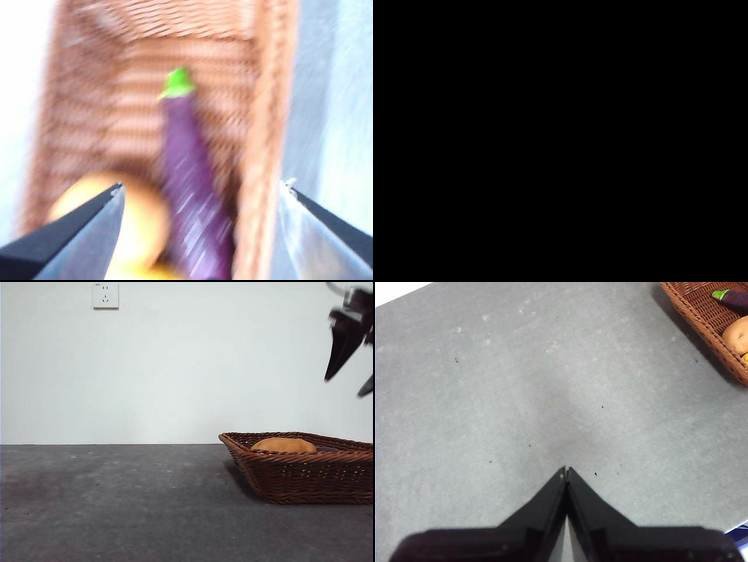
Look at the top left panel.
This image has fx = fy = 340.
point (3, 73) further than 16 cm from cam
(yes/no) yes
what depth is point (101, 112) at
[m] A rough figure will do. 0.31 m
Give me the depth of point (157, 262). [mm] 66 mm
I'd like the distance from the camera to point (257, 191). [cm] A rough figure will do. 21 cm
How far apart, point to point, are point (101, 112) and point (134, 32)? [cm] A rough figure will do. 8 cm
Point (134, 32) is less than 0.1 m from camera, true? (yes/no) no
